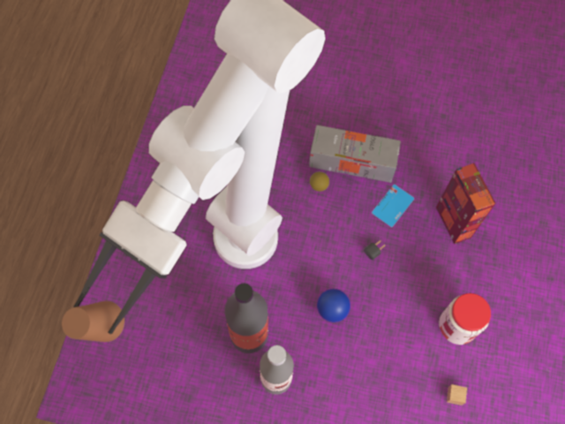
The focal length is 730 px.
camera to the cup at (93, 321) distance pls
(Unit: meters) No need to be exact.
Answer:
Depth: 1.1 meters.
Camera distance of the block at (456, 395)? (Unit: meters) No need to be exact.
Answer:
Somewhere near 1.4 meters.
Tell me how far into the scene the box at (354, 154) sits, measured from the camera. (Unit: meters) No need to be exact.
Answer:
About 1.5 meters.
what depth is the bottle at (276, 370) at
(Unit: meters) No need to be exact.
Answer:
Approximately 1.3 meters.
